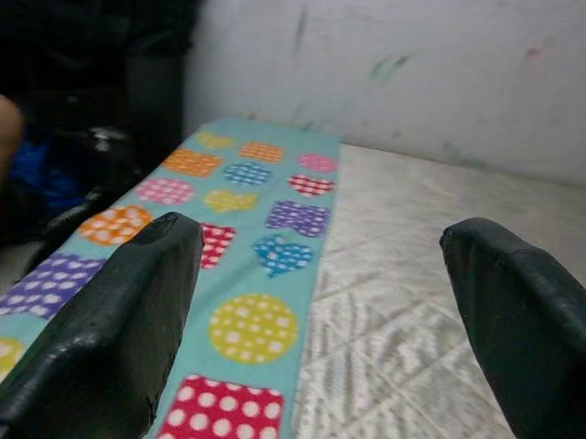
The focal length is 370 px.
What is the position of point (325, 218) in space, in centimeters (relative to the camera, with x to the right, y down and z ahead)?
(7.5, 0.8, 88.5)

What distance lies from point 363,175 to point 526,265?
3.605 ft

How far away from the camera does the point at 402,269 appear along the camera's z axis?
76.1 centimetres

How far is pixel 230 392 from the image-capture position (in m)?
0.47

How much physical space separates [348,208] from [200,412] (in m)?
0.62

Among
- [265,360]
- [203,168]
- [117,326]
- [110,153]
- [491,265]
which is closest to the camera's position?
[117,326]

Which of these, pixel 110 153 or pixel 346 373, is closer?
pixel 346 373

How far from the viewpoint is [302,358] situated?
0.53 metres

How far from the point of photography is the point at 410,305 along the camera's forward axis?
0.67 m

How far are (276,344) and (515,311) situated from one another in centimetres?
51.1

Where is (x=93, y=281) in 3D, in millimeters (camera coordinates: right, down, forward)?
(-34, 11, 64)

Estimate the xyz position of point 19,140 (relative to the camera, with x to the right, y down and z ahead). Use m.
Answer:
(-0.642, -0.174, 0.868)

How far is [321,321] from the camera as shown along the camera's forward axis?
1.983ft

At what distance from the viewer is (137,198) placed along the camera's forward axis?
0.83m

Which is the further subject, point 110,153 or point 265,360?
point 110,153

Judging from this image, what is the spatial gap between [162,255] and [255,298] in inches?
22.26

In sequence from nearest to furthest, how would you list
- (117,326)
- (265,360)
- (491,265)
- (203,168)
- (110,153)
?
(117,326) → (491,265) → (265,360) → (203,168) → (110,153)

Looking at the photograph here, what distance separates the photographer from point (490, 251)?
0.08 metres

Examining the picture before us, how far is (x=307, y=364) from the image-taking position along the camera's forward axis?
1.735ft

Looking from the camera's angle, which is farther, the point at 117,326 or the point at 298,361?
the point at 298,361

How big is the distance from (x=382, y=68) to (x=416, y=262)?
772mm

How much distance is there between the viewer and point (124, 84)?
102.4 centimetres
